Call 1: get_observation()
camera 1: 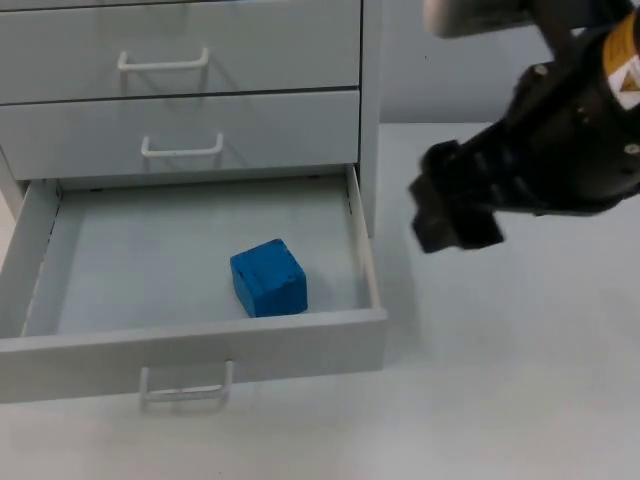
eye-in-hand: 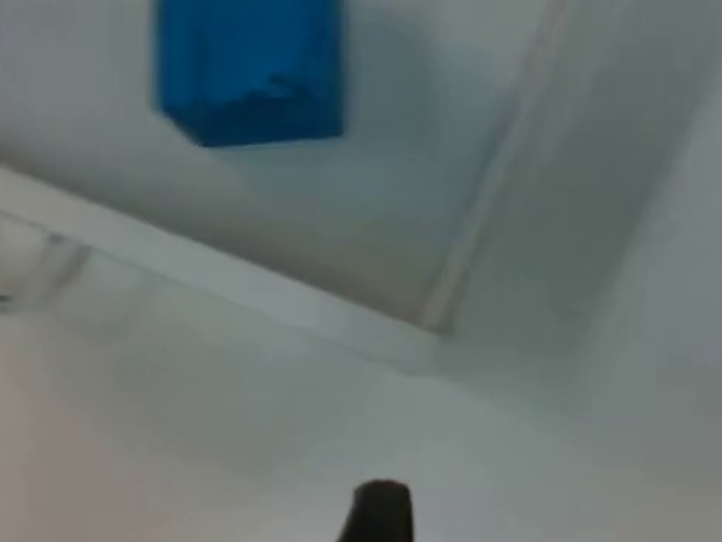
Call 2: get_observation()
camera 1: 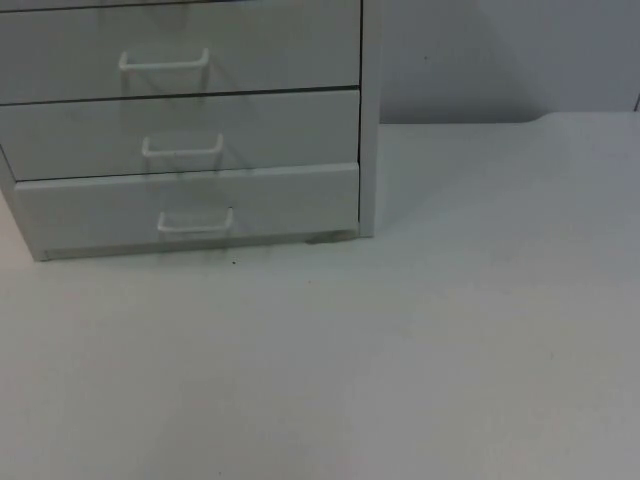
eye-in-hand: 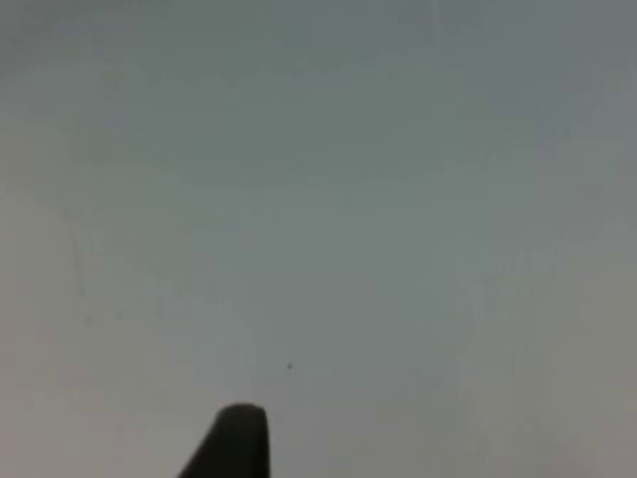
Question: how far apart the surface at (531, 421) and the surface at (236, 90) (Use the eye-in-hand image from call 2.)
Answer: 29.0 centimeters

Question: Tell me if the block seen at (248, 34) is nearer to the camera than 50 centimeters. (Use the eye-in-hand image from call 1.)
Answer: yep

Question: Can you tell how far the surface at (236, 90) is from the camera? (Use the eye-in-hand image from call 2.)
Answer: 57.9 centimeters

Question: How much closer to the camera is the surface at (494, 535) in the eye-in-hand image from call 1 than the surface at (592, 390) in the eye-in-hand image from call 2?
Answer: 14.4 centimeters

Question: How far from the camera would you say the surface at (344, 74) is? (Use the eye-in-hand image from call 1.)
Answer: 31.5 centimeters

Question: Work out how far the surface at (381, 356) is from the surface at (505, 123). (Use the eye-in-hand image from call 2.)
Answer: 19.3 centimeters

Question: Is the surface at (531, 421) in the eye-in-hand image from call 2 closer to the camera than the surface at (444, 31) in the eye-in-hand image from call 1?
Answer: nope

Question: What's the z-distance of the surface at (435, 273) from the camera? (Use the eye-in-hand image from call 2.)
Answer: 48.1 centimeters

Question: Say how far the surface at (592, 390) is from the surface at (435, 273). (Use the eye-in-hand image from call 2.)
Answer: 10.1 centimeters

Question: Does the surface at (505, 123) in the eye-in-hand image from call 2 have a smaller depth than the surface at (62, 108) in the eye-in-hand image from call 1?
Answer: nope

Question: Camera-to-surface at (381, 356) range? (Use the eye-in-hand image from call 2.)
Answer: 44.8 centimeters

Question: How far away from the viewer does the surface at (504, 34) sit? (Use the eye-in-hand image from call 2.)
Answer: 61.1 centimeters

